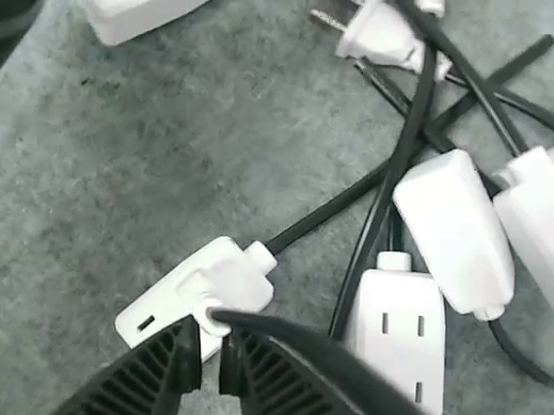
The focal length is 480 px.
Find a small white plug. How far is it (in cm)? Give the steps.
Position in the image: (397, 325)
Endpoints: (348, 334), (444, 334)
Size in the image = 444 − 348 = 96 px
Physical size ≈ 3.1 cm
Distance from the camera = focal length × physical size ÷ size in the image = 480 × 3.1 ÷ 96 = 15.5 cm
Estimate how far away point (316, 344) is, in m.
0.115
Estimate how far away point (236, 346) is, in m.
0.122
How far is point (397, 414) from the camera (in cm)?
9.0
